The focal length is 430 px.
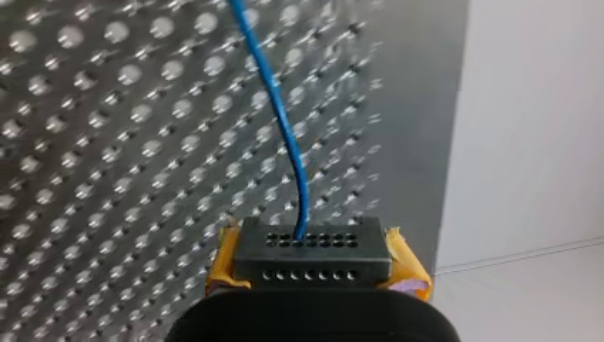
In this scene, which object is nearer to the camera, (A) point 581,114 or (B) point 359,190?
(B) point 359,190

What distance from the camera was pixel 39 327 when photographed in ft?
0.909

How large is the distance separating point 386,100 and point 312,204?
0.076 metres

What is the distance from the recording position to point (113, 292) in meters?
0.274

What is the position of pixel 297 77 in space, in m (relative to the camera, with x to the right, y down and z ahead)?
(-0.004, -0.054, 0.221)

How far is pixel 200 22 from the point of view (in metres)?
0.199

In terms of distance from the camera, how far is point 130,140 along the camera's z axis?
0.729 ft

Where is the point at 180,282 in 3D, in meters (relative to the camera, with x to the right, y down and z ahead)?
(-0.080, 0.065, 0.279)

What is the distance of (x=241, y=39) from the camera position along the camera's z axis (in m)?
0.206

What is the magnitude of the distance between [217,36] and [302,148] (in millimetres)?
76

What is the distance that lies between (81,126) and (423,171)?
194mm

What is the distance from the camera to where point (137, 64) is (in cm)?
20.4

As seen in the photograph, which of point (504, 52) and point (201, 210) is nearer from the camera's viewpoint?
point (201, 210)

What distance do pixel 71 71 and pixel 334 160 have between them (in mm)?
141

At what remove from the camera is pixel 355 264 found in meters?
0.106

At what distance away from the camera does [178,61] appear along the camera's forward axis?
20.6cm

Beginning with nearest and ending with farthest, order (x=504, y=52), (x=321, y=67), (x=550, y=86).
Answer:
(x=321, y=67)
(x=504, y=52)
(x=550, y=86)

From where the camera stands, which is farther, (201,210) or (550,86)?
(550,86)

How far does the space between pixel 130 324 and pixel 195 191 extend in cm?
11.5

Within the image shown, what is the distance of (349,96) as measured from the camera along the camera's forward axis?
9.11 inches

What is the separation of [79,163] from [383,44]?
0.169m

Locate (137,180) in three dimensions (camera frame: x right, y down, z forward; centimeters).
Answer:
(-9.1, -0.1, 23.5)

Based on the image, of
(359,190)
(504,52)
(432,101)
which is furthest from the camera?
(504,52)
